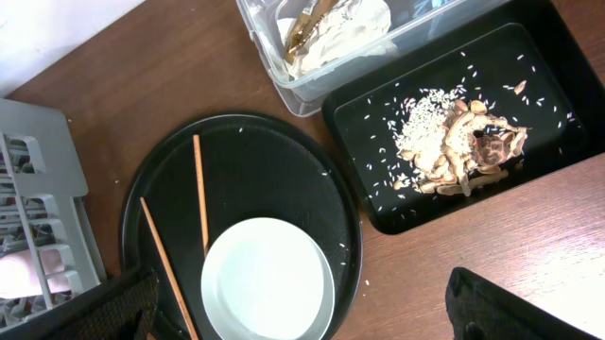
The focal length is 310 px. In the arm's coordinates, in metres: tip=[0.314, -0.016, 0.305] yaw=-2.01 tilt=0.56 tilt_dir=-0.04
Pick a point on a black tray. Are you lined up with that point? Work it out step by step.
Black tray: pixel (515, 31)
Going straight down, the gripper lands at: (357, 217)
Error right in the image ≈ 0.190 m
Error up in the image ≈ 0.225 m
Image right, in the arm's axes = (cos(yaw), sin(yaw)) = (cos(-2.01), sin(-2.01)) = (-0.425, -0.905)
Image up, in the arm's axes = (-sin(yaw), cos(yaw)) = (0.905, -0.425)
Move = error right × image right + error up × image up = 0.190 × (-0.425, -0.905) + 0.225 × (0.905, -0.425) = (0.123, -0.268) m
Goal = tip + move = (0.314, -0.016) + (0.123, -0.268) = (0.437, -0.284) m
Length of the move = √(0.123² + (-0.268)²) = 0.295 m
Lined up (within 0.02 m)? 0.295 ≥ 0.02, so no
